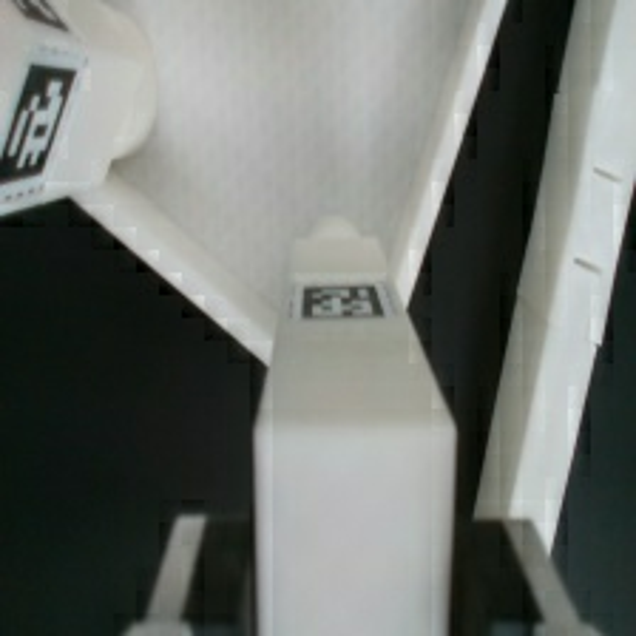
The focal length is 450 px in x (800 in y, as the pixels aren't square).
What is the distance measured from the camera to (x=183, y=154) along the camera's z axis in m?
0.193

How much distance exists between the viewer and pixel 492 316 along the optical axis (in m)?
0.203

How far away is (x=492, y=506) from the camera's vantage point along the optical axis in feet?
0.653

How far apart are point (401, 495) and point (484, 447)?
16.0 cm

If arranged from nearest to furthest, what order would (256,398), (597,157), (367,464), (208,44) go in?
1. (367,464)
2. (597,157)
3. (208,44)
4. (256,398)

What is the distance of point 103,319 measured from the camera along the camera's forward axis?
0.204 meters

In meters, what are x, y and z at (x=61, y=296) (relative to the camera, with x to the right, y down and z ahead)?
(-0.118, -0.004, 0.203)

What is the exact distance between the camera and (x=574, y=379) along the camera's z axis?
0.573ft

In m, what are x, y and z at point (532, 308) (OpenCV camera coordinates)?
(0.087, -0.001, 0.187)

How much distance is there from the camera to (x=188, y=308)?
0.666 ft

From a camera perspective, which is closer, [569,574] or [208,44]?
[208,44]

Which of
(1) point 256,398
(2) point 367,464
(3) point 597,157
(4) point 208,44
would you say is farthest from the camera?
(1) point 256,398

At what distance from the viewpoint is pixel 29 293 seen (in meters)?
0.203

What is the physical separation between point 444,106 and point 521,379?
0.072 metres

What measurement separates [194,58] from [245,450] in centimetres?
10.1

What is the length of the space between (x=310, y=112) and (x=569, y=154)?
0.337ft

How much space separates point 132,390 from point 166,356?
19 mm

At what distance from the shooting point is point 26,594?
8.80 inches

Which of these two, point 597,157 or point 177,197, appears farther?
point 177,197

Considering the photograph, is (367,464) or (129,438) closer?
(367,464)

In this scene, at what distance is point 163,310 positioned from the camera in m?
0.203

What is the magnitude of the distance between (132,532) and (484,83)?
0.199 metres

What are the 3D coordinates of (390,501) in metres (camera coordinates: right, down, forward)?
(0.010, 0.016, 0.066)
